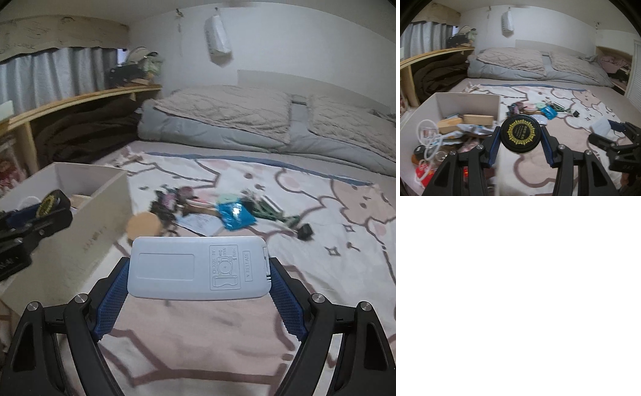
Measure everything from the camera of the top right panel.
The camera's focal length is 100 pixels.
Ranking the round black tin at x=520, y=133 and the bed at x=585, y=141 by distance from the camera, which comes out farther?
bed
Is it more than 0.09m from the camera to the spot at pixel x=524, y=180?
Yes.
